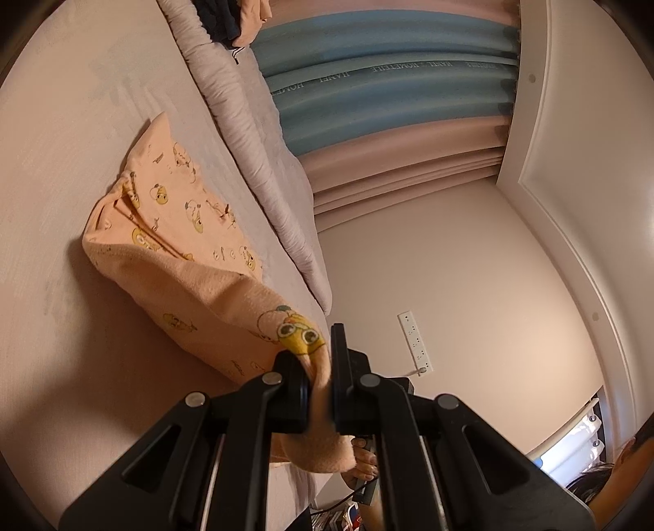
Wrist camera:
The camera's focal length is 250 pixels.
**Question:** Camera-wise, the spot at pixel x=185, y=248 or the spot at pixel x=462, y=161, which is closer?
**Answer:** The spot at pixel x=185, y=248 is closest.

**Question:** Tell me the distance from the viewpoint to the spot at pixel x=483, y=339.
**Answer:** Estimated at 4.2 ft.

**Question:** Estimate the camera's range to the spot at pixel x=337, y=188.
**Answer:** The spot at pixel x=337, y=188 sits about 5.5 ft away.

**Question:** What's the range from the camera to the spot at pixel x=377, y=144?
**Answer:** Its depth is about 4.7 ft.

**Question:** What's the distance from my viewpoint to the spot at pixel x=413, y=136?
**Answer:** The camera is 4.6 ft from the spot at pixel x=413, y=136.

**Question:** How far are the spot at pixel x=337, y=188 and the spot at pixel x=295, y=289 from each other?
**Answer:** Straight line: 3.6 ft.

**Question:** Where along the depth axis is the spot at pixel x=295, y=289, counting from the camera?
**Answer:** Close to 2.6 ft.

